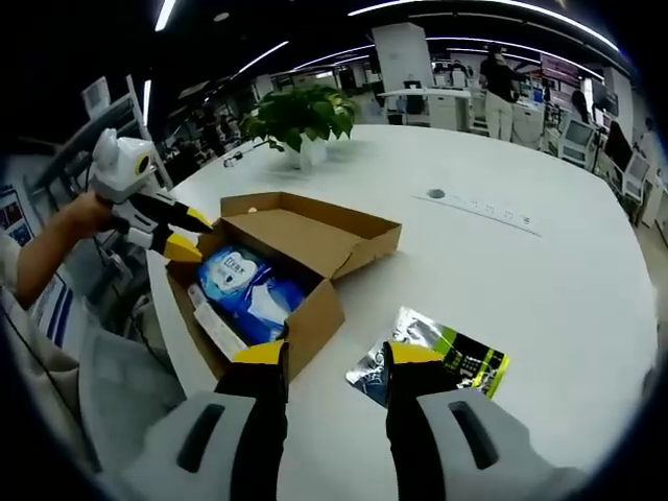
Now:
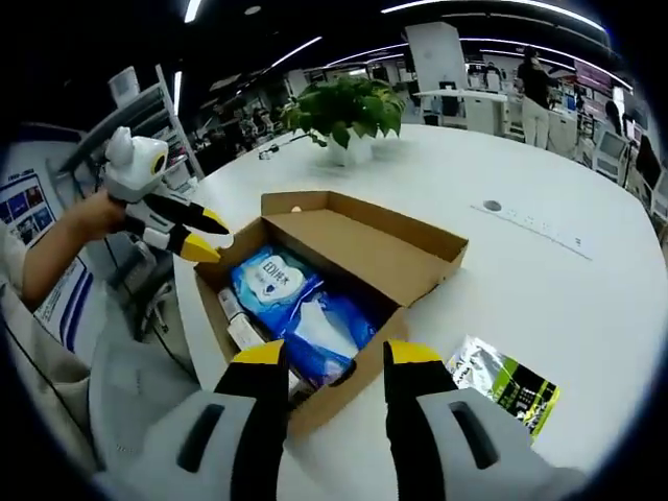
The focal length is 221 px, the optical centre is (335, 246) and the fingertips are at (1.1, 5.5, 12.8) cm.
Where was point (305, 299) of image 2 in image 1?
[255, 283]
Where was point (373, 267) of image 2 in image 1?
[312, 253]
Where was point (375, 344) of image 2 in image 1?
[304, 310]
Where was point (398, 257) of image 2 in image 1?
[335, 243]
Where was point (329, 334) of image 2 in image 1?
[273, 309]
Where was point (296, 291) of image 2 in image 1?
[250, 278]
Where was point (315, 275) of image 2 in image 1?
[265, 263]
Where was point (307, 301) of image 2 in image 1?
[257, 284]
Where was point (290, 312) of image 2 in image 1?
[244, 296]
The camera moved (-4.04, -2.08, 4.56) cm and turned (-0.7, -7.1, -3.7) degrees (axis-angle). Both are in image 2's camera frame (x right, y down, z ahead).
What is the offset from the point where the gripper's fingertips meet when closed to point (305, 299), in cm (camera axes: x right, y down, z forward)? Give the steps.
In image 1: (255, 283)
Lens distortion: small
Without the rotation = (255, 283) rotated by (0.7, 7.1, 3.7) degrees = (283, 275)
Disparity in y = 275 - 299 = -24 px
Pixels from centre = 275 - 246 = 29 px
Depth = (focal length * move down - pixels from centre * move ahead) / disparity = (221 * (-2.08) - 29 * 4.56) / (-24) = (-459.68 - 132.24) / (-24) = -591.92 / (-24) = 24.7 cm
Right of the camera: about -3.5 cm
Down from the camera: about 6.1 cm
From the fingertips = (right, down, depth) - fingertips = (-3.5, 6.1, 24.7) - (1.1, 5.5, 12.8) = (-4.6, 0.6, 11.9) cm
Between the fingers? no
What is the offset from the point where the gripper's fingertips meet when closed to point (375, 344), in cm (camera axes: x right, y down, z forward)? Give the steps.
In image 1: (304, 310)
Lens distortion: too large to triangulate
Depth: about 16.2 cm
Right of the camera: about 3.2 cm
Down from the camera: about 7.9 cm
From the fingertips = (right, down, depth) - fingertips = (3.2, 7.9, 16.2) - (1.1, 5.5, 12.8) = (2.1, 2.4, 3.4) cm
Between the fingers? no
